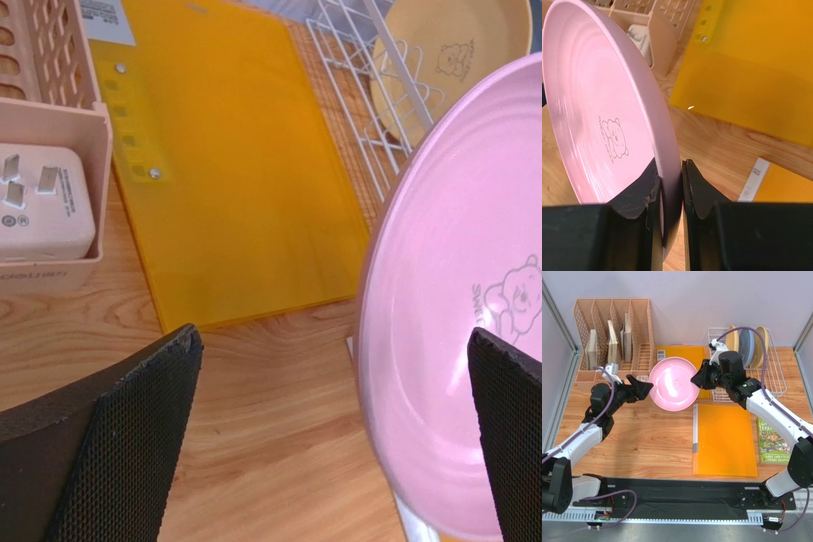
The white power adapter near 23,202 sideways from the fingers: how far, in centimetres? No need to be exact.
Left by 15 centimeters
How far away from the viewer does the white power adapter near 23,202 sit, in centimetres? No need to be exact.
23 centimeters
